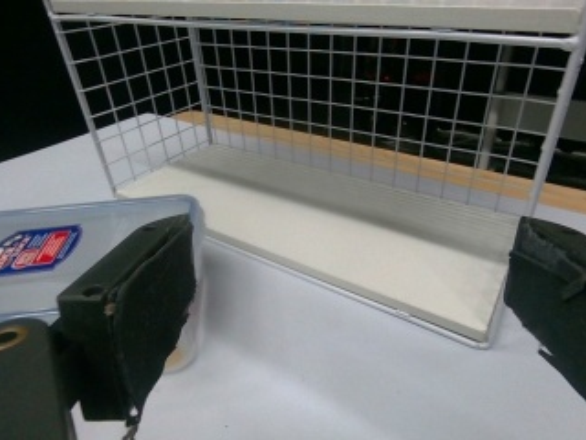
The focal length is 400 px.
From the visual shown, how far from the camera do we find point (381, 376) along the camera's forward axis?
245mm

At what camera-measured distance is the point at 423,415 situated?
0.222 meters

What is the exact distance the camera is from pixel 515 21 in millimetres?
167

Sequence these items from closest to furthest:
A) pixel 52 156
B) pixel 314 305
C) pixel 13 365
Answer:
pixel 13 365 < pixel 314 305 < pixel 52 156

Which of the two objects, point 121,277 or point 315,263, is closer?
point 121,277

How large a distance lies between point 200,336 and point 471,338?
0.185 m

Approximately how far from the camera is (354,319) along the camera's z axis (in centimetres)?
28.6

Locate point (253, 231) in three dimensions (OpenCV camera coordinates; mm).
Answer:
(-35, 11, 366)

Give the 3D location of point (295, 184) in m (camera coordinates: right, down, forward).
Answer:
(0.004, -0.039, 0.436)

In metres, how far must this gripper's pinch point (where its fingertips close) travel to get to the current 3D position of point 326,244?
0.230

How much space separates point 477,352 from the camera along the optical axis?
0.834 ft

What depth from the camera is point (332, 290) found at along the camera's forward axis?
1.019ft

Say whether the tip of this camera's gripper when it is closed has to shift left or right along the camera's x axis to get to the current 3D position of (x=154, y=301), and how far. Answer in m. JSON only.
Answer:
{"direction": "left", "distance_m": 0.041}

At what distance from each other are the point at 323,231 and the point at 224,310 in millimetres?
113

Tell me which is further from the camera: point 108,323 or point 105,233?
point 105,233

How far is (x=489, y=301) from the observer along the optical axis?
10.76 inches

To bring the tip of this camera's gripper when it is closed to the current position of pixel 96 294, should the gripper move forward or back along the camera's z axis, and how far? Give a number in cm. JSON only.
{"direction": "back", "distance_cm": 4.3}

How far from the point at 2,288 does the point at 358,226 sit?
261 millimetres

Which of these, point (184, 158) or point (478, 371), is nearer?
point (478, 371)

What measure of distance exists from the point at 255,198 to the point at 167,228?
325 millimetres

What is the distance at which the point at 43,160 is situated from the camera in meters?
0.562

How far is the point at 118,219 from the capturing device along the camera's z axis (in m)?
0.285

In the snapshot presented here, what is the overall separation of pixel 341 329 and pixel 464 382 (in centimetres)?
8.5

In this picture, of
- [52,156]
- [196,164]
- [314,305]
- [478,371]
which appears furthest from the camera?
[52,156]

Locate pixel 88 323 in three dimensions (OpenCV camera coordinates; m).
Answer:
(-0.033, 0.017, 0.067)

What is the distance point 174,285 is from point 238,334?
8.10 inches

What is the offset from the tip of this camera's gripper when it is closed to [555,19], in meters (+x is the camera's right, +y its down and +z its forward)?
(0.096, -0.090, 0.048)
